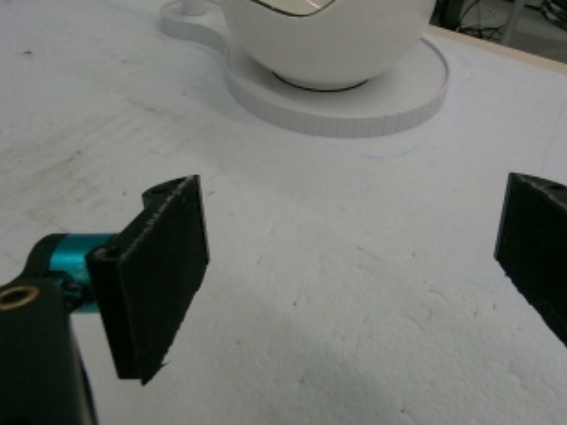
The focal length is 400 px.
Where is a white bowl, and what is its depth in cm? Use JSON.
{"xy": [326, 43], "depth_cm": 21.5}
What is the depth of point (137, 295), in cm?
7.7
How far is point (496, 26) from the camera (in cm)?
185.9
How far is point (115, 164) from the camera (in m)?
0.217
